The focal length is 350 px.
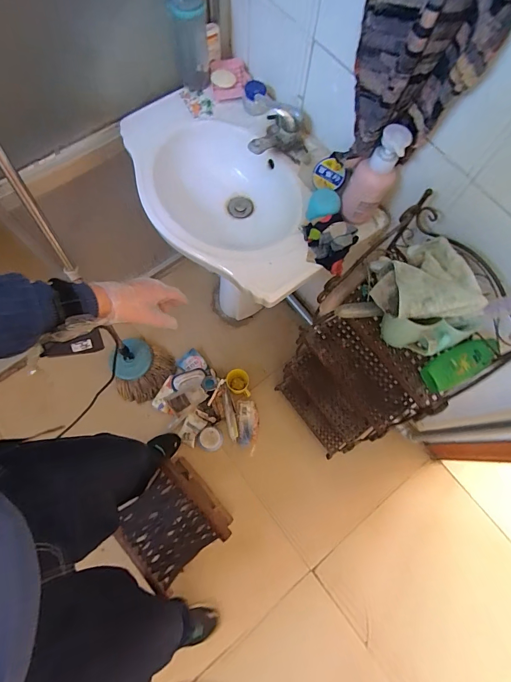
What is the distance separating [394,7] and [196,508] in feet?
3.61

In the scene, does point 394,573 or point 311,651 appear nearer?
point 311,651

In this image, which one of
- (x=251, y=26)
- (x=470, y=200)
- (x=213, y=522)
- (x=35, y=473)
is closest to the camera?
(x=35, y=473)

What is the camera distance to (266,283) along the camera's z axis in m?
0.71

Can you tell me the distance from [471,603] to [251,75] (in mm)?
1785

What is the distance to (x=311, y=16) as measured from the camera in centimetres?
71.7

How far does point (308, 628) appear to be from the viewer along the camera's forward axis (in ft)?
4.14

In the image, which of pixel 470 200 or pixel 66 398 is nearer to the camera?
pixel 470 200

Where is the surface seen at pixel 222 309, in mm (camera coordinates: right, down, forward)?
(-132, -126, 1410)

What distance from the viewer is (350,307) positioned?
0.68 meters

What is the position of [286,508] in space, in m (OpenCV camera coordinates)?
(0.119, 0.636, 1.333)

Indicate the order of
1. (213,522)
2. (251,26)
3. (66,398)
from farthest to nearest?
1. (66,398)
2. (213,522)
3. (251,26)

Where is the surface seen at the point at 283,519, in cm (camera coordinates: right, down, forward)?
(10.4, 66.7, 131.4)

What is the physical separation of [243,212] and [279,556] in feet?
3.73

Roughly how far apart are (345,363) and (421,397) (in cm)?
27.9

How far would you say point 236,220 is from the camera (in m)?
0.88

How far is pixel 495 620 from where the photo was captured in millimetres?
1179

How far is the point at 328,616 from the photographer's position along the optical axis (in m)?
1.27

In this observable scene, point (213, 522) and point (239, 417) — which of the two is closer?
point (213, 522)

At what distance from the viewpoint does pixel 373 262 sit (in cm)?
70.0

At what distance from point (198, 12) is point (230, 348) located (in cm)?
99.7

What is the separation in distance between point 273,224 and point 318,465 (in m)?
0.94

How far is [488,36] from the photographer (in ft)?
1.38
